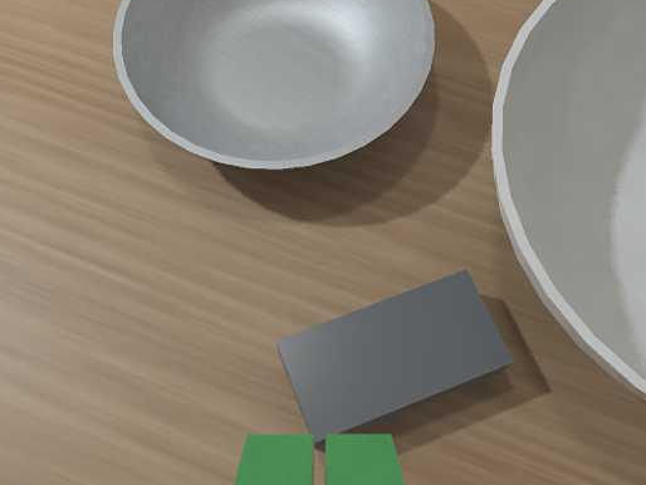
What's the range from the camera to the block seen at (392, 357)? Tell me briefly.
In camera coordinates, the block seen at (392, 357) has a depth of 19.7 centimetres.
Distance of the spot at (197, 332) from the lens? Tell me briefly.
The z-distance from the camera to the spot at (197, 332) is 21.8 centimetres.
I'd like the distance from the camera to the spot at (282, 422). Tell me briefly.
The distance from the camera to the spot at (282, 422) is 20.6 centimetres.
